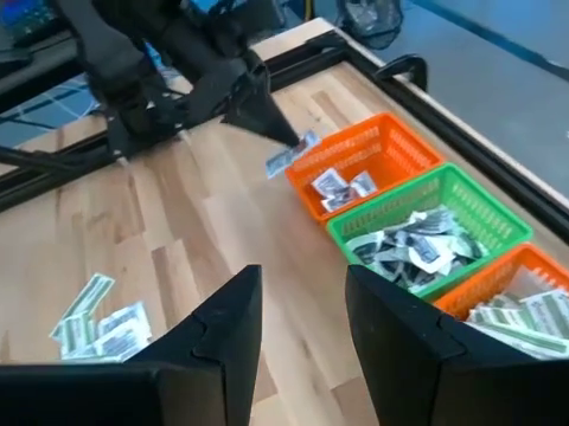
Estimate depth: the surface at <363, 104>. 59.1 cm
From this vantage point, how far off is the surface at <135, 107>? 58.9 cm
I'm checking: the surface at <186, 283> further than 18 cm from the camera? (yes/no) yes
